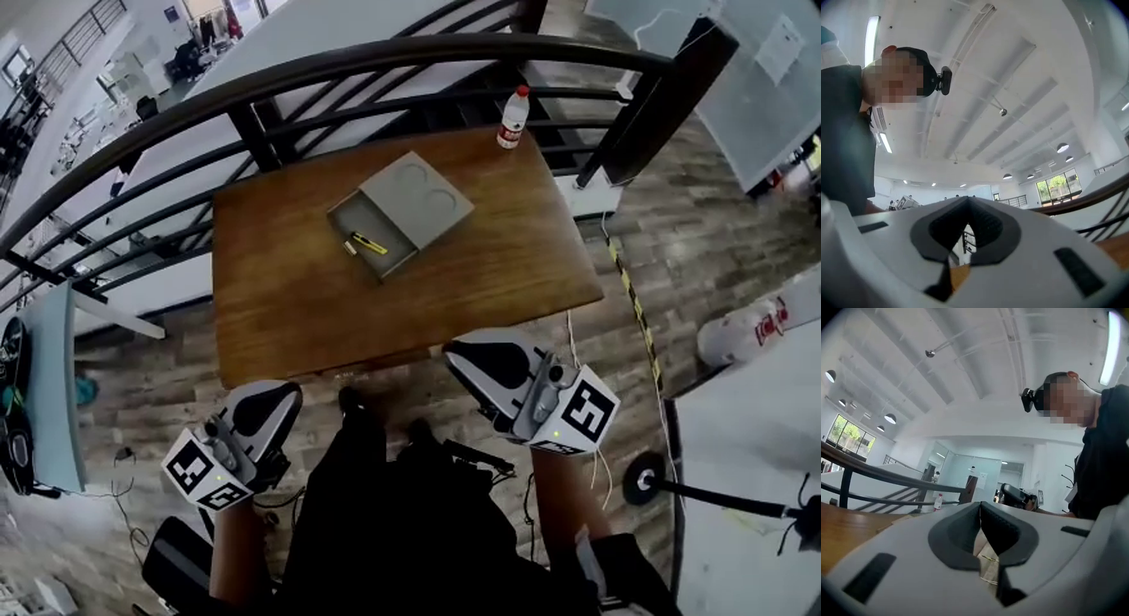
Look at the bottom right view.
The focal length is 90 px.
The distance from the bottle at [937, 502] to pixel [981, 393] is 3.1 meters.
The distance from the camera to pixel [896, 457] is 4.5 meters.
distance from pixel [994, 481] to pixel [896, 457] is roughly 5.6 meters
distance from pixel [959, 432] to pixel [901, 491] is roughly 2.2 meters
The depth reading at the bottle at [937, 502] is 0.8 meters.
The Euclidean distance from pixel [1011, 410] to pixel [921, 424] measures 4.0 meters.
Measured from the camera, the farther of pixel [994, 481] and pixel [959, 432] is pixel [994, 481].
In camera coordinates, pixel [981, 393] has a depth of 2.4 meters.
